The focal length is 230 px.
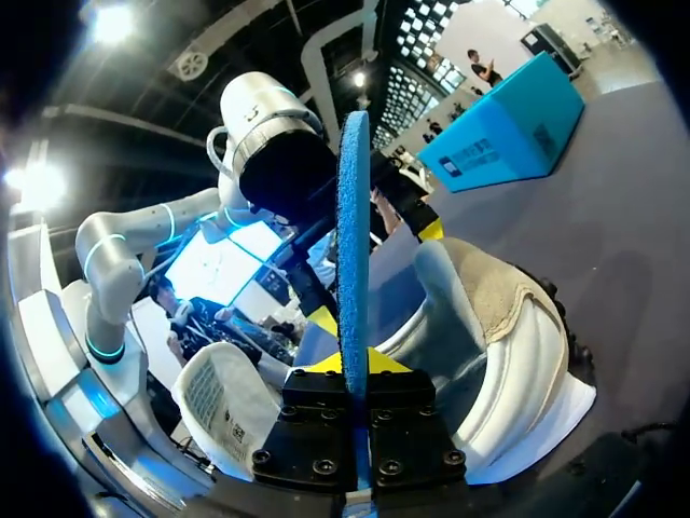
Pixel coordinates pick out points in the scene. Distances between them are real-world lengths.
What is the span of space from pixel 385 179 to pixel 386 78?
26.939ft

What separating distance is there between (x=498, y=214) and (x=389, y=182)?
225 millimetres

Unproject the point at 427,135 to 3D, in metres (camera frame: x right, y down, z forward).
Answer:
(2.053, -3.968, 5.914)

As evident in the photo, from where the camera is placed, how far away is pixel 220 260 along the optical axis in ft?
5.425

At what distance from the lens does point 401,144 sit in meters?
6.500

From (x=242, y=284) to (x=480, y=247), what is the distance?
72.11 inches

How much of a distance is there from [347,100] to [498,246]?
8.123 metres

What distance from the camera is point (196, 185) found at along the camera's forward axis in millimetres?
4758

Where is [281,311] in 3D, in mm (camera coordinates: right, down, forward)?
(-1536, 900, 4209)

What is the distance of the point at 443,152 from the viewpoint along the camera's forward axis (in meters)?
0.432

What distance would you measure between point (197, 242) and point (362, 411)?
2085 millimetres

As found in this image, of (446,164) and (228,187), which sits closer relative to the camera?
(228,187)

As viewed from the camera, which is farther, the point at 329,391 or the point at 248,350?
the point at 248,350

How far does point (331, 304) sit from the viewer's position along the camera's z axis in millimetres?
178

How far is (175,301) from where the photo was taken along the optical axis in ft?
3.977

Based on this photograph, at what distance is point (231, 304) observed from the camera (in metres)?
1.670

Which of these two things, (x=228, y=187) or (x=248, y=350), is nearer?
(x=228, y=187)

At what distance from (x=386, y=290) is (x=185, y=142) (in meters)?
5.987

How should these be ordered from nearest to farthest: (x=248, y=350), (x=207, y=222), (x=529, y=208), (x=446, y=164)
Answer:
(x=529, y=208) → (x=446, y=164) → (x=207, y=222) → (x=248, y=350)

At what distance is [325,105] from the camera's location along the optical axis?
581.9 cm

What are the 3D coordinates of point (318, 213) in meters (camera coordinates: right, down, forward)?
(-0.036, -0.045, 0.189)

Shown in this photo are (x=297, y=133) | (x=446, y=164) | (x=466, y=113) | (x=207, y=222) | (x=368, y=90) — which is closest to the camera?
(x=297, y=133)

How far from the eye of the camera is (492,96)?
200 mm
